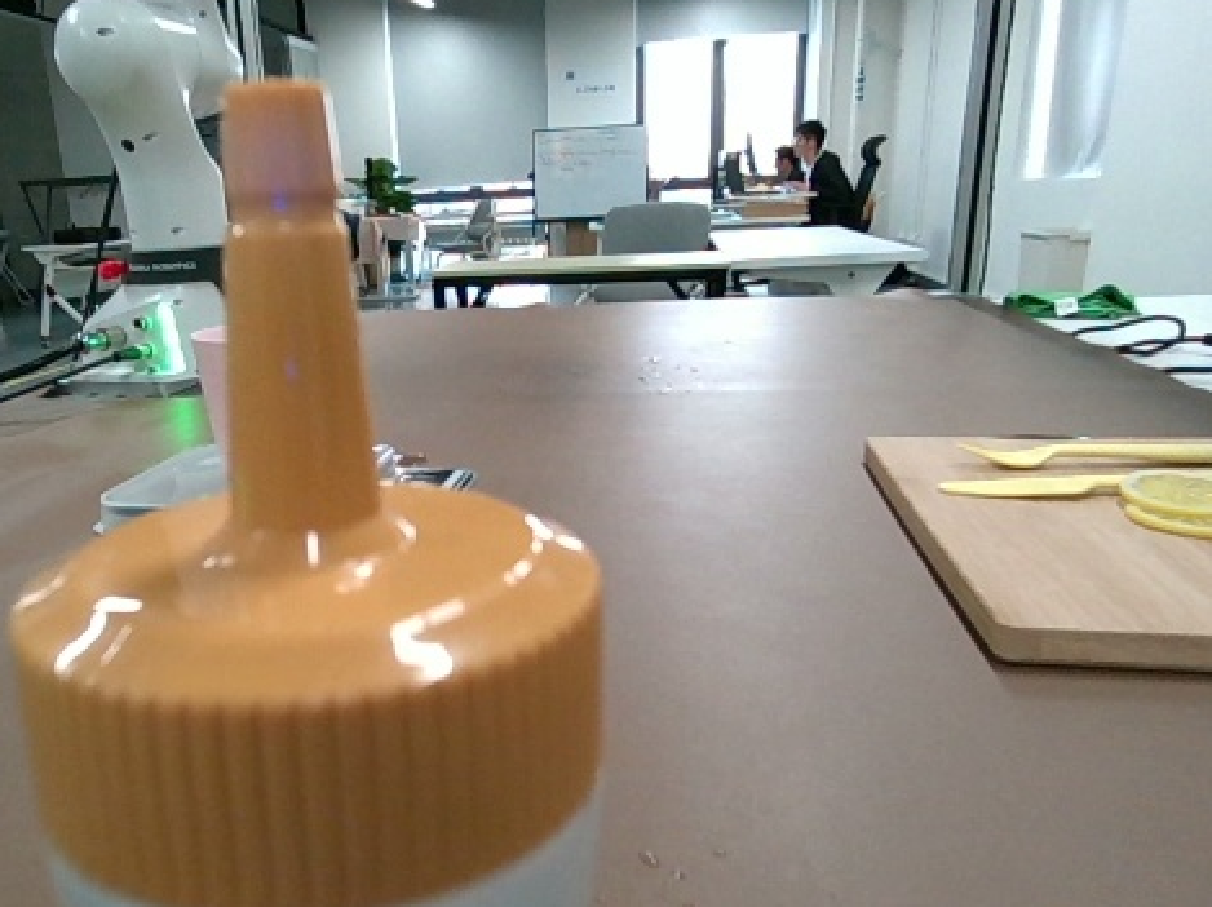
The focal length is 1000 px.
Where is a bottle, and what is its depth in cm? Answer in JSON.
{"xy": [311, 688], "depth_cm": 7.5}
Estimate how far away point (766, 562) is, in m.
0.529
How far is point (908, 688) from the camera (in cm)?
39.0
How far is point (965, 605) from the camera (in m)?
0.450
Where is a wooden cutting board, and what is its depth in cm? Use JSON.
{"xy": [1058, 580], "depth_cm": 44.6}
